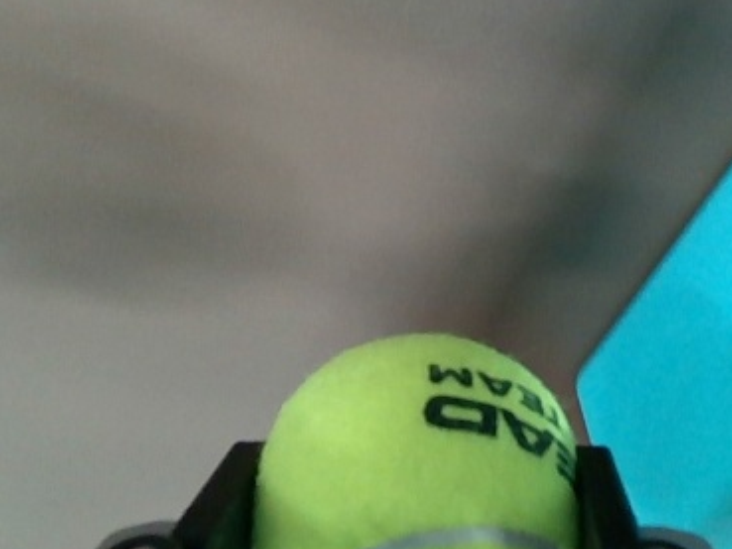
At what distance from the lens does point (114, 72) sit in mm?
181

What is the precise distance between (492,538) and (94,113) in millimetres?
132

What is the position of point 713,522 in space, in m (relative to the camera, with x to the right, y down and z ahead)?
(0.083, 0.060, 0.180)

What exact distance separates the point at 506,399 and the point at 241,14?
0.333ft

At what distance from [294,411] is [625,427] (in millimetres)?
120

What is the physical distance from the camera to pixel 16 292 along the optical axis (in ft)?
0.738

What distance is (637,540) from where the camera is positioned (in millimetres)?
116

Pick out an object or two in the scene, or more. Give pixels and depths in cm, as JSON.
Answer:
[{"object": "tennis ball", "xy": [421, 502], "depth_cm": 12.8}]

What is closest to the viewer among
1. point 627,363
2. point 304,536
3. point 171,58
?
point 304,536

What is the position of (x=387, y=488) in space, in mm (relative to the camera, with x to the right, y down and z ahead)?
(4, 35, 130)

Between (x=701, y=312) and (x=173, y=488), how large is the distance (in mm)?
192

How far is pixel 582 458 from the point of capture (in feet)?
0.475

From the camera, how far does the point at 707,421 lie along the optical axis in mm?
190

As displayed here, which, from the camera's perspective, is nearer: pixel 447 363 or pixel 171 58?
pixel 447 363

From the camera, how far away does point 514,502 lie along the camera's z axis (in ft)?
0.425

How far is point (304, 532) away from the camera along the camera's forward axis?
133 mm

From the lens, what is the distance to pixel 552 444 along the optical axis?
0.459ft

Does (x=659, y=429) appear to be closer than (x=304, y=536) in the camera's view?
No
